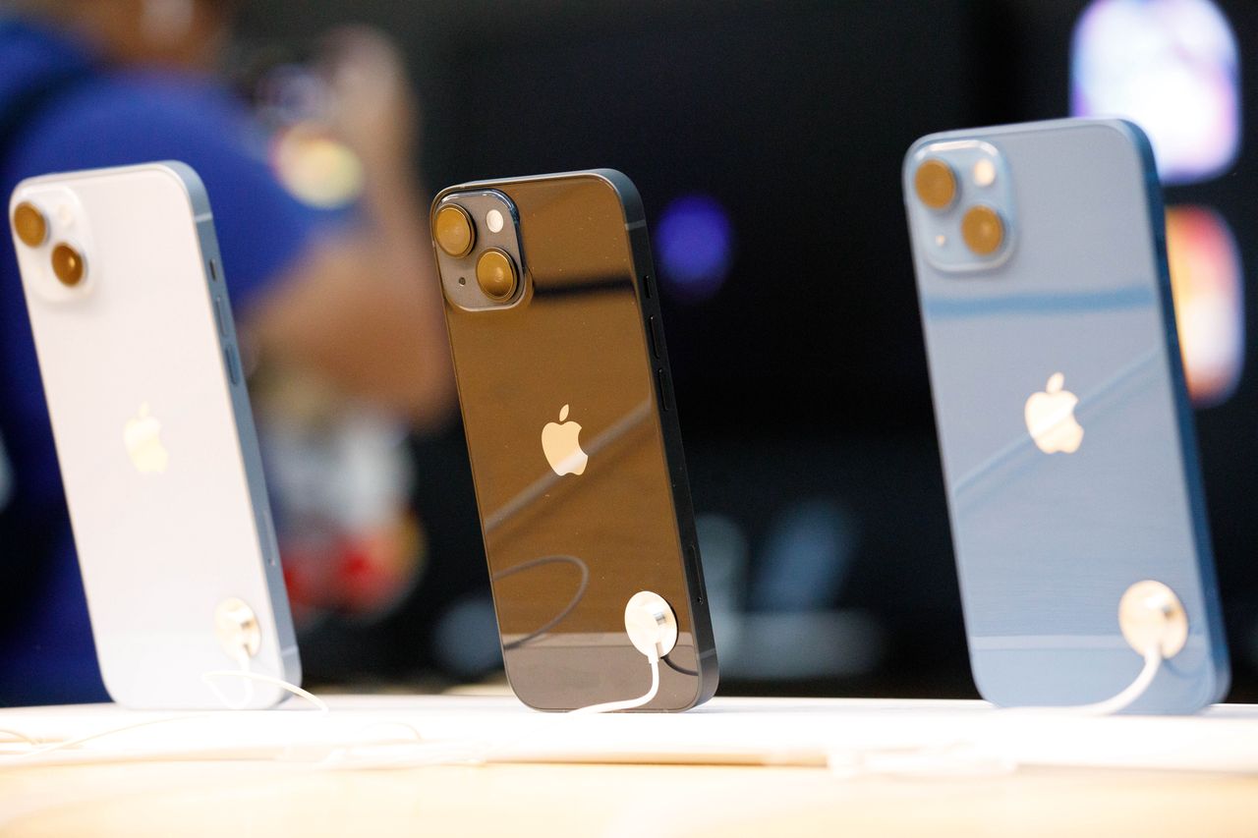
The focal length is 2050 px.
I'm wondering how far the white iphone located at [152, 434] is from the black iphone located at [571, 434]. Use inches.
Answer: 5.0 inches
The white iphone located at [152, 434] is less than 50 inches from camera, true? (Y/N)
Answer: Y
Estimate the true distance between the spot at pixel [1046, 491] and the blue iphone located at [1059, 407]. Use inches.
Answer: 0.8 inches
Depth of the black iphone located at [571, 434] from the viewer? Use inches.
Answer: 21.1 inches
Is the spot at pixel [72, 402] farther from the camera than the blue iphone located at [1059, 407], or is it the other way around?
Answer: The spot at pixel [72, 402]
Estimate how far from the lens the spot at pixel [237, 629] is. Use inches.
Answer: 22.6 inches
What's the range from the camera to the spot at pixel [20, 363]? Use inches.
Answer: 30.5 inches
